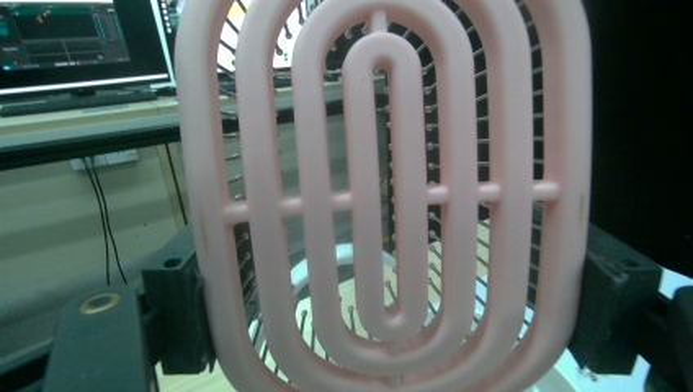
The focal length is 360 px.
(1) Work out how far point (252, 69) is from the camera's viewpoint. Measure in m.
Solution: Roughly 0.061 m.
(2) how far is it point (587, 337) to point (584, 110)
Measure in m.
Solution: Roughly 0.044 m.
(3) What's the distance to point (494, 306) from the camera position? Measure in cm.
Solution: Roughly 7.1 cm.
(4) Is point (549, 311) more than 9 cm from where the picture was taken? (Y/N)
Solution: N.
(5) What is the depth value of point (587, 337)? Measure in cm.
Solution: Roughly 7.0 cm.
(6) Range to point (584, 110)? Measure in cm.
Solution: Roughly 6.5 cm.
